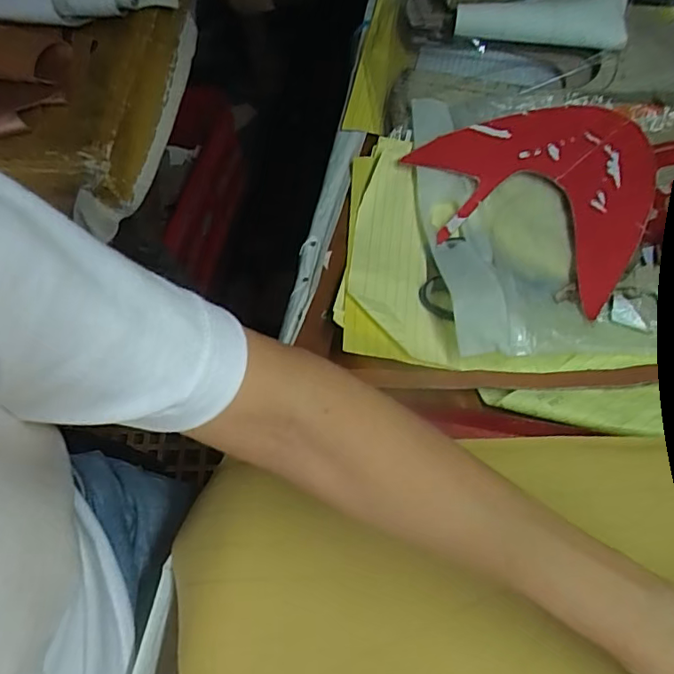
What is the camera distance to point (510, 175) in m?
0.515

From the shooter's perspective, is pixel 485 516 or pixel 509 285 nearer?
pixel 485 516

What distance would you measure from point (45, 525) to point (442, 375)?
28.1cm

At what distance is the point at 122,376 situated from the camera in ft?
0.656

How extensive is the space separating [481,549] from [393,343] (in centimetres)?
19.0

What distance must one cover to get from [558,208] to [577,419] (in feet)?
0.677

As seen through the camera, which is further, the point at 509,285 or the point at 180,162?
the point at 180,162

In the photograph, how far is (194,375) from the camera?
21.7 cm

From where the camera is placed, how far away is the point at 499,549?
0.862 feet

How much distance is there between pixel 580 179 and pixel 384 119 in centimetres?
20.3

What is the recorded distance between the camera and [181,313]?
0.708ft

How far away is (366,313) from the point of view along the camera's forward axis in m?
0.438

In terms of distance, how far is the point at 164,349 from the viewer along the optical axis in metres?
0.205

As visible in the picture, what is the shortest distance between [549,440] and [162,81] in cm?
64.5

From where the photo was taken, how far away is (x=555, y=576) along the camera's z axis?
0.262 metres

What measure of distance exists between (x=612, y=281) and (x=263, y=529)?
1.124 feet

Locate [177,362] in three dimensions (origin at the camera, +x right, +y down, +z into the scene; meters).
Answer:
(-0.062, 0.010, 0.211)

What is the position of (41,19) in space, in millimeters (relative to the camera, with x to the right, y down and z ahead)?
(-368, -395, 678)

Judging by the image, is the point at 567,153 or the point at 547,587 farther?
the point at 567,153

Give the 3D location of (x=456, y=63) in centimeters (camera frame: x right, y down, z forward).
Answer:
(13.6, -31.0, 62.3)

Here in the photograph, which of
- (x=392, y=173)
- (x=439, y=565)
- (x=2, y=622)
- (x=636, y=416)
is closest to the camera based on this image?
(x=2, y=622)

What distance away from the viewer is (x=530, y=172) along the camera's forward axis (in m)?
0.512

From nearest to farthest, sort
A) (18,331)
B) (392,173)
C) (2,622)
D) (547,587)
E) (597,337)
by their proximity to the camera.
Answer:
(18,331) → (2,622) → (547,587) → (597,337) → (392,173)
